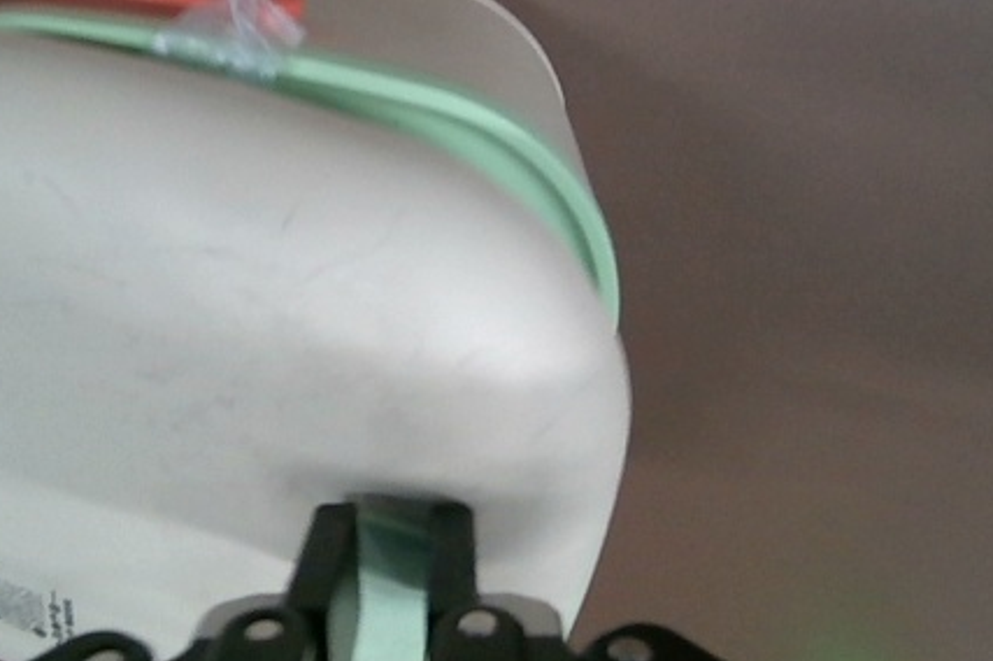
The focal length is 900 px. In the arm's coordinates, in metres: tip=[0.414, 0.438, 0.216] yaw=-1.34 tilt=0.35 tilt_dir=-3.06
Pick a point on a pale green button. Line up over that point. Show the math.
Pale green button: pixel (389, 608)
Where the gripper would land: (403, 530)
Offset right in the image ≈ -0.002 m
Offset up in the image ≈ -0.012 m
Image right, in the arm's axes = (cos(yaw), sin(yaw)) = (cos(-1.34), sin(-1.34)) = (0.229, -0.973)
Image up, in the arm's axes = (-sin(yaw), cos(yaw)) = (0.973, 0.229)
Move = offset right × image right + offset up × image up = -0.002 × (0.229, -0.973) + (-0.012) × (0.973, 0.229) = (-0.012, -0.001) m
Target = tip + move = (0.414, 0.438) + (-0.012, -0.001) = (0.402, 0.437) m
Length of the move = √((-0.012)² + (-0.001)²) = 0.012 m
Lined up before the move (within 0.02 m)? 0.012 < 0.02, so yes
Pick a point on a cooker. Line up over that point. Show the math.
Cooker: pixel (170, 292)
Where the gripper would land: (403, 530)
Offset right in the image ≈ -0.039 m
Offset up in the image ≈ 0.040 m
Image right, in the arm's axes = (cos(yaw), sin(yaw)) = (cos(-1.34), sin(-1.34)) = (0.229, -0.973)
Image up, in the arm's axes = (-sin(yaw), cos(yaw)) = (0.973, 0.229)
Move = offset right × image right + offset up × image up = -0.039 × (0.229, -0.973) + 0.040 × (0.973, 0.229) = (0.030, 0.047) m
Target = tip + move = (0.414, 0.438) + (0.030, 0.047) = (0.444, 0.485) m
Length of the move = √(0.030² + 0.047²) = 0.056 m
Lined up before the move (within 0.02 m)? 0.056 ≥ 0.02, so no
